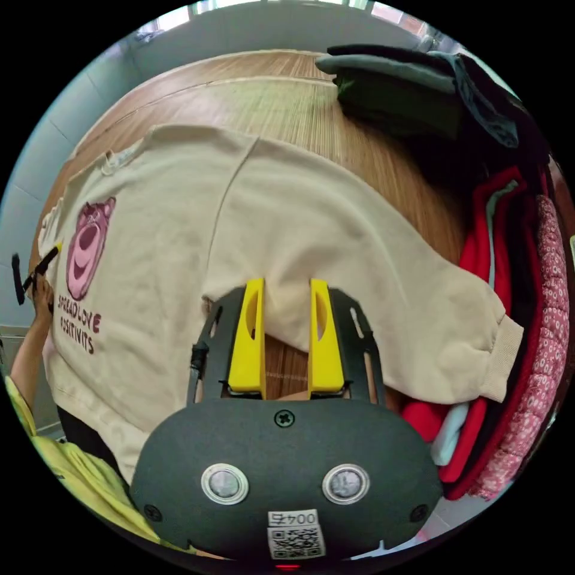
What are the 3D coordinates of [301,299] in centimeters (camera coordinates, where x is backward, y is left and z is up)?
(-15.1, -1.2, -0.6)

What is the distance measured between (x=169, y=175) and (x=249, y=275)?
19.2 cm

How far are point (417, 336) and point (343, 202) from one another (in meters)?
0.172

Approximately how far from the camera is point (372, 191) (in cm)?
16.6

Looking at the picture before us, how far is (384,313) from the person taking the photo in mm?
149

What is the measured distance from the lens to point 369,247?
15.8 cm

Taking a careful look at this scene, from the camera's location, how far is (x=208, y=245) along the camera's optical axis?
0.148 metres

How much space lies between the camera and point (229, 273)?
14.2 cm

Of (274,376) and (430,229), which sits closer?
(274,376)

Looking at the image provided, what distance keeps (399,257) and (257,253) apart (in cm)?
15.3

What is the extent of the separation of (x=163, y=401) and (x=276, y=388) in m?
0.130

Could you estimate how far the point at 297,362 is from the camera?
146mm

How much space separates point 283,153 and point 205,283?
17.6cm

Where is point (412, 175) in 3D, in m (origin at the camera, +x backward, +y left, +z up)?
(-0.181, -0.199, 0.187)

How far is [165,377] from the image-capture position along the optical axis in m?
0.132

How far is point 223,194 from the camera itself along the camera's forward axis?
0.157 m

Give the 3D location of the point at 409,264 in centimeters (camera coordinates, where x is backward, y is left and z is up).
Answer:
(-16.0, -13.9, 3.2)

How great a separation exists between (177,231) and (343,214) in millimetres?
180

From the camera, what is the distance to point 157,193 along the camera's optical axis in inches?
6.15
